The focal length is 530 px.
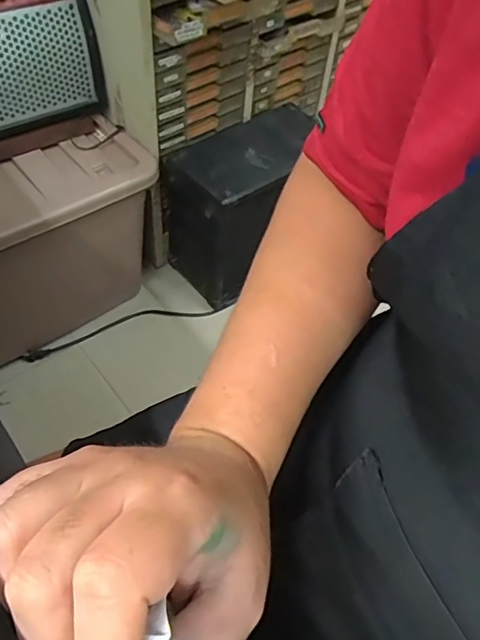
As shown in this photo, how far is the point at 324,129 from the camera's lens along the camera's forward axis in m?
0.363

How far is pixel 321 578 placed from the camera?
322mm

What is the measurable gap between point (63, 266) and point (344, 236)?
0.779 m

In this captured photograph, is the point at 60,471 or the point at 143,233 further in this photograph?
the point at 143,233

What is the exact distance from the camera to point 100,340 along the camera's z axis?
1.202m

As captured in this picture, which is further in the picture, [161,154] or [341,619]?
[161,154]

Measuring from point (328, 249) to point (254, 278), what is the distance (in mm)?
55

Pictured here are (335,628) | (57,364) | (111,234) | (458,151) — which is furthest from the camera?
(57,364)

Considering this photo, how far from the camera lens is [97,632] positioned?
0.156 m

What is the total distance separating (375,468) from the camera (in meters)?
0.318

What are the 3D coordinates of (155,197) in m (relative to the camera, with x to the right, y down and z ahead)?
(-0.186, -0.266, 1.132)

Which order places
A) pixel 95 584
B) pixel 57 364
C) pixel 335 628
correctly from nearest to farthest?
1. pixel 95 584
2. pixel 335 628
3. pixel 57 364

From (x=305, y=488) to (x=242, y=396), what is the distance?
0.293 ft

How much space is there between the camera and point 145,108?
100.3cm

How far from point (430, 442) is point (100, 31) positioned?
0.989m

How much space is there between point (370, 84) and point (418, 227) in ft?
0.409

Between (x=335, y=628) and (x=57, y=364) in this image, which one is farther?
(x=57, y=364)

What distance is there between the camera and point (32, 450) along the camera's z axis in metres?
1.051

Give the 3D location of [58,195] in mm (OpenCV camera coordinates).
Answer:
(-370, -254, 1046)

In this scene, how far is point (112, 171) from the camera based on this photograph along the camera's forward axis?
97.8 cm

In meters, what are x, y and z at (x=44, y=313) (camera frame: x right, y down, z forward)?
(-0.413, -0.014, 1.088)

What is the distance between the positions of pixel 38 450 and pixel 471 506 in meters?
0.971

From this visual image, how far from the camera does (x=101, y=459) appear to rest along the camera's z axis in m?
0.218
